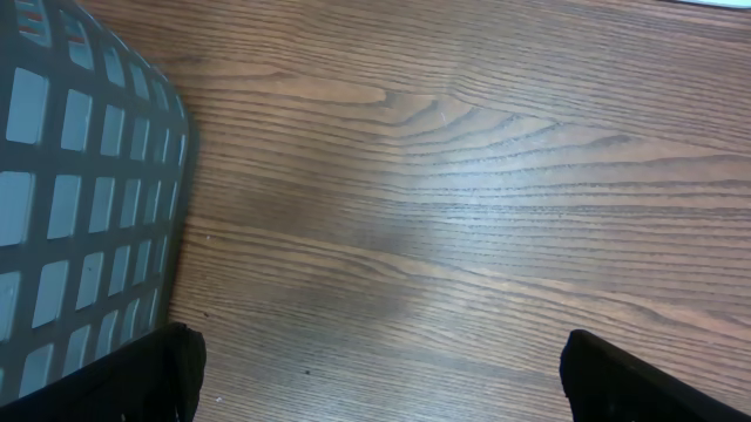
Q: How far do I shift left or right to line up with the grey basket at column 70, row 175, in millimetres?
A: Left 124 millimetres.
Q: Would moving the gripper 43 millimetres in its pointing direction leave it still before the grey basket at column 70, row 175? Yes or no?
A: Yes.
